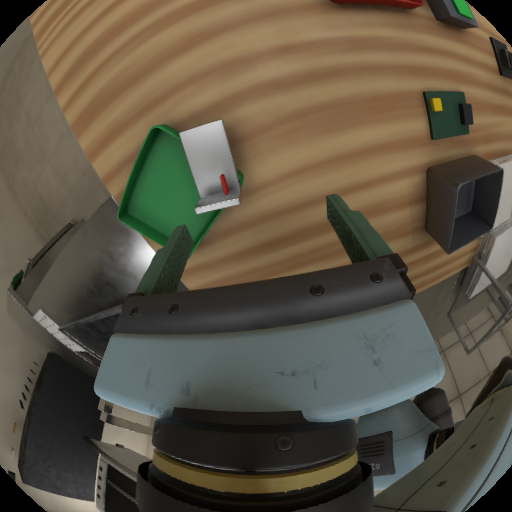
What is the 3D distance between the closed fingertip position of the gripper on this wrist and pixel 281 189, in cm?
12.0

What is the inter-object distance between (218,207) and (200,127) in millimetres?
89

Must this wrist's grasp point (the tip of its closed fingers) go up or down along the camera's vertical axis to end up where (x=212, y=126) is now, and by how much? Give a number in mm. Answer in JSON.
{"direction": "up", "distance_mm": 104}

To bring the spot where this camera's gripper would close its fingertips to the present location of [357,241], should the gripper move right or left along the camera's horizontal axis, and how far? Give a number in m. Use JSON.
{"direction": "right", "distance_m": 0.052}

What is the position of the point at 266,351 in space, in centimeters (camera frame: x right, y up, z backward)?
(0.3, -2.5, -4.7)

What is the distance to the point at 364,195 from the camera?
0.817 feet

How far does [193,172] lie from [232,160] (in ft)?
0.15

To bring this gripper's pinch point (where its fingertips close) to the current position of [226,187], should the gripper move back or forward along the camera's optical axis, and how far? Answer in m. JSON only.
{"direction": "forward", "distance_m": 0.043}

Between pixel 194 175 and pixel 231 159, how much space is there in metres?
0.04

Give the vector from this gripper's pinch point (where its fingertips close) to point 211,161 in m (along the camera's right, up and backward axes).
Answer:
(-0.047, 0.073, -0.044)

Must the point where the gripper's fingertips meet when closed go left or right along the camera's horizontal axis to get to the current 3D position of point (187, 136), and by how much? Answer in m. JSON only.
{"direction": "left", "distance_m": 0.071}

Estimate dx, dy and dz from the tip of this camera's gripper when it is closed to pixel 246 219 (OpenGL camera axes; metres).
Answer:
(-0.013, 0.023, -0.127)

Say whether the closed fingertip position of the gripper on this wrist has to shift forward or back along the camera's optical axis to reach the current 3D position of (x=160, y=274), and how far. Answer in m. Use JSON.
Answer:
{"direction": "back", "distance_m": 0.042}

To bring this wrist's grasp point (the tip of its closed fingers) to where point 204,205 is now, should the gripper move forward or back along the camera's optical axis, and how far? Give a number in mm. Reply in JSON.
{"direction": "forward", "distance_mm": 47}

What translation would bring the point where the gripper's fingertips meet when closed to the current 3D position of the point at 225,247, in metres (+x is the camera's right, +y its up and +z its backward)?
(-0.047, -0.015, -0.157)

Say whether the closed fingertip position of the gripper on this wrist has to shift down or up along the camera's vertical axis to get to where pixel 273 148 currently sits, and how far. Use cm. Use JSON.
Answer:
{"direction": "up", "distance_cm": 10.1}

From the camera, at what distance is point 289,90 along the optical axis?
169 mm

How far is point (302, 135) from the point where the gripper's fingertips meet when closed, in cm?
13.9

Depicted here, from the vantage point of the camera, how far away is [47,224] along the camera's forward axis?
1.23 meters

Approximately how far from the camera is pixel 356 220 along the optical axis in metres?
0.10
